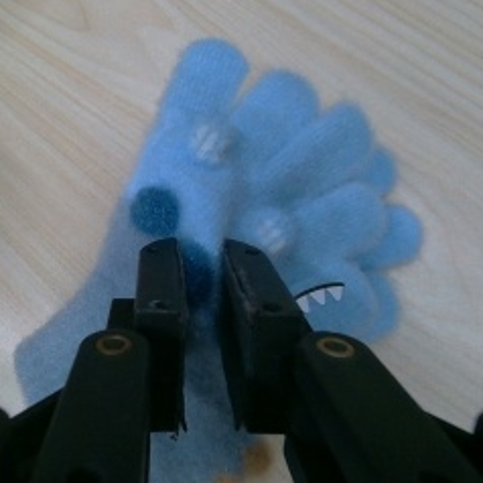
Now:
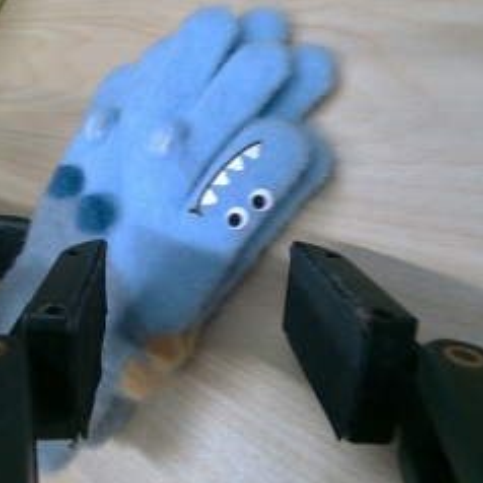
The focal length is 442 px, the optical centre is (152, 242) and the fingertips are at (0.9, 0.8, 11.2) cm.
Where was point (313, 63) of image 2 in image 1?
[403, 225]
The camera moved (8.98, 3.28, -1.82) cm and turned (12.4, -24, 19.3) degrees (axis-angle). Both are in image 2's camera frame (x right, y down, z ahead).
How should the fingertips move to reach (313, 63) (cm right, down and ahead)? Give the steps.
Same point in image 1: (403, 225)
Lens distortion: small
Without the rotation = (403, 225) rotated by (-12.4, 24, -19.3) degrees = (728, 175)
Disparity in x = 728 - 313 = 415 px
Pixels from centre = 728 - 152 = 576 px
Depth = (focal length * move right - pixels from centre * move ahead) / disparity = (442 * 8.98 - 576 * (-1.82)) / 415 = (3969.16 - (-1048.32)) / 415 = 5017.48 / 415 = 12.1 cm
Right of the camera = (x - centre x) * depth / focal length = (313 - 152) * 12.1 / 442 = 4.4 cm
Down from the camera = (y - centre y) * depth / focal length = (63 - 242) * 12.1 / 442 = -4.9 cm
Offset = (right, down, depth) - fingertips = (4.4, -4.9, 12.1) - (0.9, 0.8, 11.2) = (3.5, -5.7, 0.9) cm
Would closing now pinch that exact spot? no
